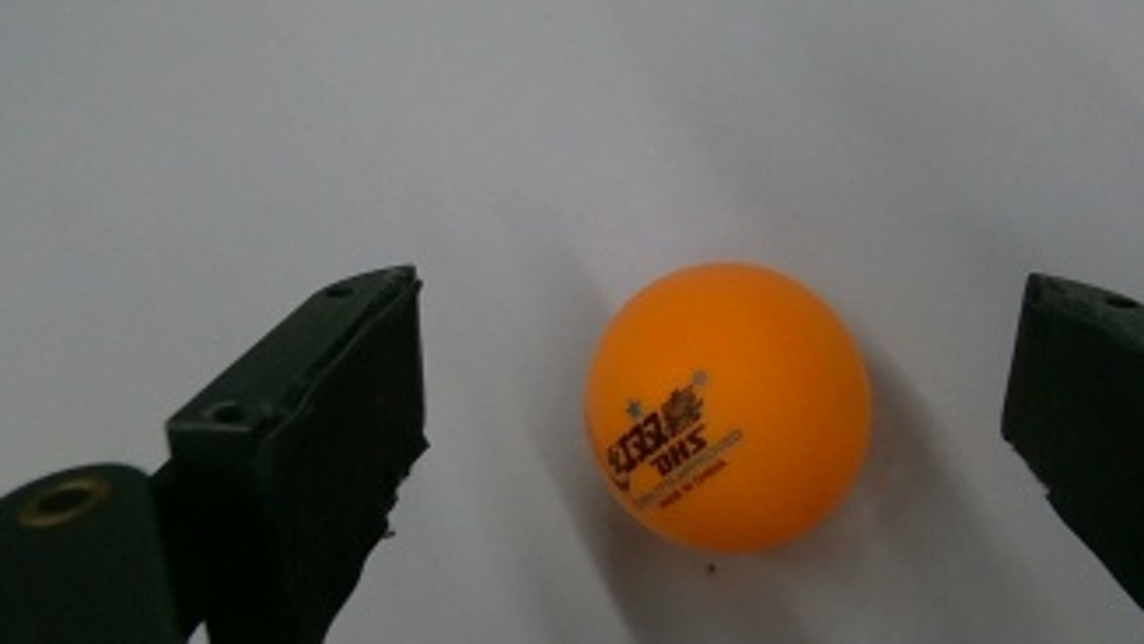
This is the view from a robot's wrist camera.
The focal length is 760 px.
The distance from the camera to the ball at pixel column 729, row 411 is 9.5 centimeters.
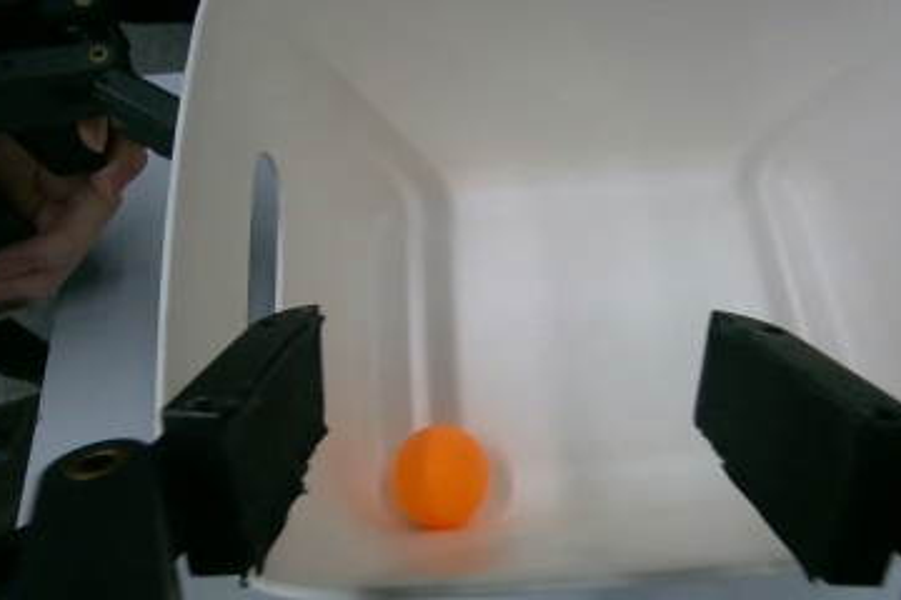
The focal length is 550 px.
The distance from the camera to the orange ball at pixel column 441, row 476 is 22.3 centimeters.
